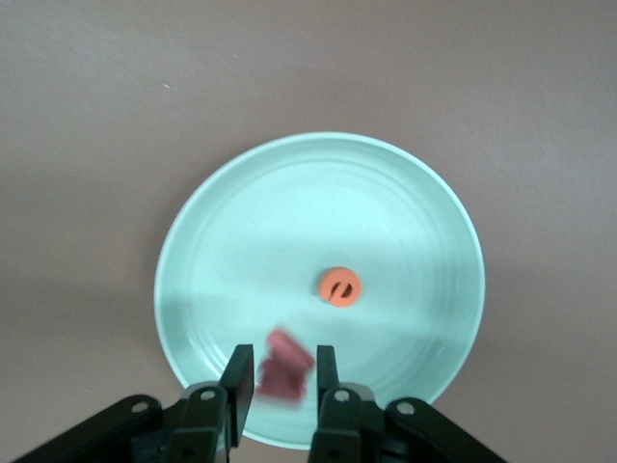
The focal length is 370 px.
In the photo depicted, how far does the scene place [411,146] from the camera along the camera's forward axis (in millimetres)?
237

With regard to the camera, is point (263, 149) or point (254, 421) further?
point (254, 421)

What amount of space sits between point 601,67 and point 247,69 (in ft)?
0.744

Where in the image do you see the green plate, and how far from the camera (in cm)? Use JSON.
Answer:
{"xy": [415, 222], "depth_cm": 23.4}

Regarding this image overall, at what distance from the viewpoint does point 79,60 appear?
21.1 cm

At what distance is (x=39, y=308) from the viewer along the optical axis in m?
0.233

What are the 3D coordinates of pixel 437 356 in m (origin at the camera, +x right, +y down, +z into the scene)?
(0.085, 0.083, 0.249)

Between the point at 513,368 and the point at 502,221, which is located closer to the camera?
the point at 502,221

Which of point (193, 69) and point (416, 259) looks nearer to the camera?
point (193, 69)

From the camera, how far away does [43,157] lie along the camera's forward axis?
21.8 cm

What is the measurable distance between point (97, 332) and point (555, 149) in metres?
0.324

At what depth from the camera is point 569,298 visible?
0.876 feet

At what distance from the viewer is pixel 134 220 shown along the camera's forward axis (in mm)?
229

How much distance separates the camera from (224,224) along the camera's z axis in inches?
8.81

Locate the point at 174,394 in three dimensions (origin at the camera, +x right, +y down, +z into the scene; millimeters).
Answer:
(-93, 109, 252)

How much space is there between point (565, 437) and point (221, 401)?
30.4 centimetres

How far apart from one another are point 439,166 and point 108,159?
205 mm

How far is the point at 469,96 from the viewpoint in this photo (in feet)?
0.771
